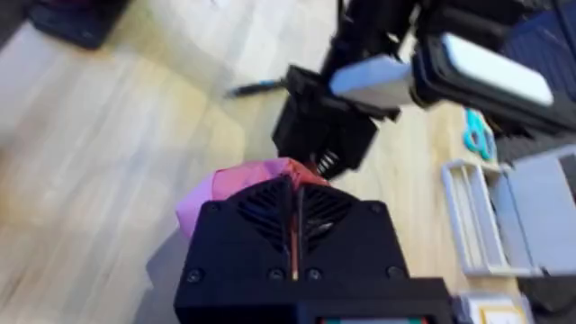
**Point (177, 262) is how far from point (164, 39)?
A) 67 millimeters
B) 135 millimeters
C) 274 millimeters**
C) 274 millimeters

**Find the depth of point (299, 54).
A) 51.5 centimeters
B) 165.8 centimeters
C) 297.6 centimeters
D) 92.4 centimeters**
A) 51.5 centimeters

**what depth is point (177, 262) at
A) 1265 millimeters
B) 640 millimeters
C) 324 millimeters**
C) 324 millimeters

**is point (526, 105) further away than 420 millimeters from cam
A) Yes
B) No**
B) No

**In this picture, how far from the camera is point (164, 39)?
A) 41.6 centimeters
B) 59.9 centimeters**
A) 41.6 centimeters

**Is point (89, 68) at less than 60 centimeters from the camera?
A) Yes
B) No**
A) Yes

